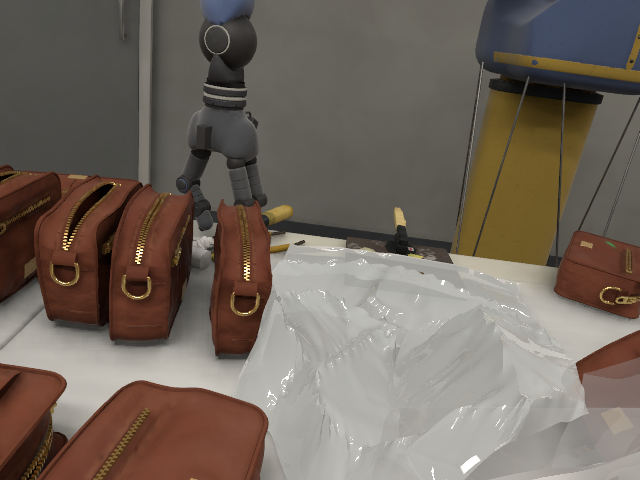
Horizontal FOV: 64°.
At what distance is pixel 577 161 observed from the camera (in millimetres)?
1596

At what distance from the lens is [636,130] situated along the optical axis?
2662mm

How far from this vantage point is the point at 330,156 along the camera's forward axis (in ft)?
8.94

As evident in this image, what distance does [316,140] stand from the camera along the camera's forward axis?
269.3cm

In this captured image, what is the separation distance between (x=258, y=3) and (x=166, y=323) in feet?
7.50

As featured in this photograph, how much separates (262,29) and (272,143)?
0.56 m

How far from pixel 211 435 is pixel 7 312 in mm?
345

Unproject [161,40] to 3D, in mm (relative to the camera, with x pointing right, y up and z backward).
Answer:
(-778, 979, -2518)

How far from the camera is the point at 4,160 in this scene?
2639 millimetres

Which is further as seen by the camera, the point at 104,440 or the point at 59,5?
the point at 59,5

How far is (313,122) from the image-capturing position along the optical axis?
2659 millimetres

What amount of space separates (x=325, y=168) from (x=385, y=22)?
0.78 metres

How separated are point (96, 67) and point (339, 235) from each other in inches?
58.64

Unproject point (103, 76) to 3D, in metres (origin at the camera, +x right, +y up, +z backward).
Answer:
(-1.048, 0.791, -2.483)

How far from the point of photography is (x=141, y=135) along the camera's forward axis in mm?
2572

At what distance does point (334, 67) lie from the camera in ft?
8.39

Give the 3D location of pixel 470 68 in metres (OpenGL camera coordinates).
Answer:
(0.750, 0.854, -2.555)

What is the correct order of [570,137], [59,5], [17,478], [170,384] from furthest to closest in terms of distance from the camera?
1. [59,5]
2. [570,137]
3. [170,384]
4. [17,478]

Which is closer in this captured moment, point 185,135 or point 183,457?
point 183,457

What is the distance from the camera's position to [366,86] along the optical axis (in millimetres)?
2591

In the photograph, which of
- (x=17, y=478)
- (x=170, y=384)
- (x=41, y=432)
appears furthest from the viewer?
(x=170, y=384)

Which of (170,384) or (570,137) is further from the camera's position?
(570,137)

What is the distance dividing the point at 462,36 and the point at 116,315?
7.976 ft
